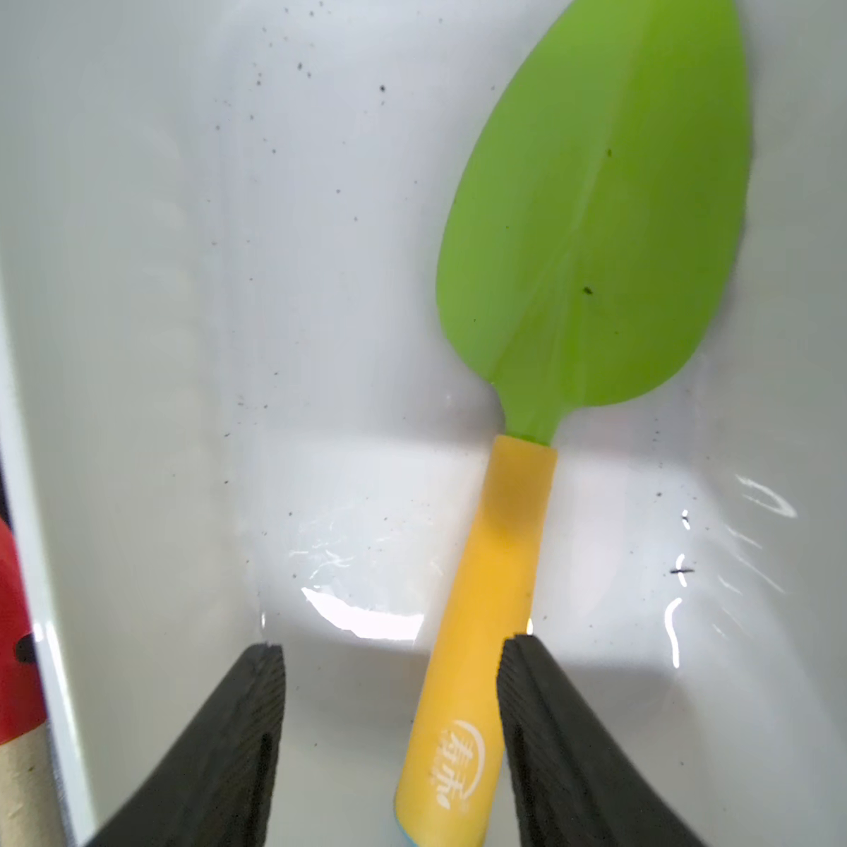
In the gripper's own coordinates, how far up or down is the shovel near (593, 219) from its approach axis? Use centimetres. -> 7.5 cm up
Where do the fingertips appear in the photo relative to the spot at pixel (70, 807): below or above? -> Above
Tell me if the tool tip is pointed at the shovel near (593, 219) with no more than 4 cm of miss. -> No
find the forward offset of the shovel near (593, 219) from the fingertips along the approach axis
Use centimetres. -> 6.6 cm
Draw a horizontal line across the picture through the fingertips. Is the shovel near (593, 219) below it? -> No
